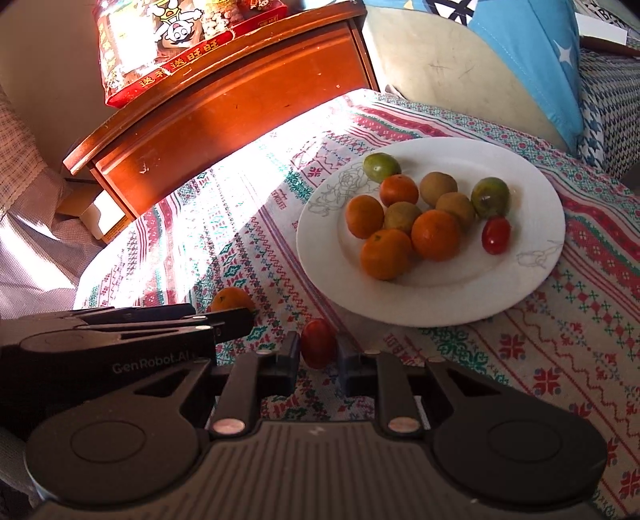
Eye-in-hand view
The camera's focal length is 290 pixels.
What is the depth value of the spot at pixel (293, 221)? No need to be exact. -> 10 inches.
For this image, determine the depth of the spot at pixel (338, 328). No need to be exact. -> 7 inches.
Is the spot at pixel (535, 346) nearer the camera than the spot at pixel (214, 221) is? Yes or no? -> Yes.
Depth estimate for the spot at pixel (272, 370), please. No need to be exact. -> 4 inches.
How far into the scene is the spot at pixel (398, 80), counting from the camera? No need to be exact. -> 14 inches.
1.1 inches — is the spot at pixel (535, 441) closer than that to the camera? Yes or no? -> No.
